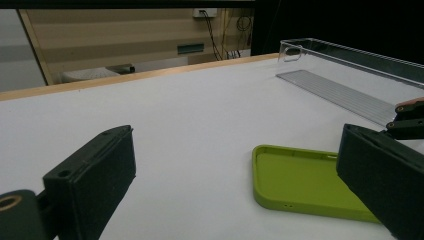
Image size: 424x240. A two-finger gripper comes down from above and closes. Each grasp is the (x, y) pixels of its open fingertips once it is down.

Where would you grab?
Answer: [[231, 169], [276, 178]]

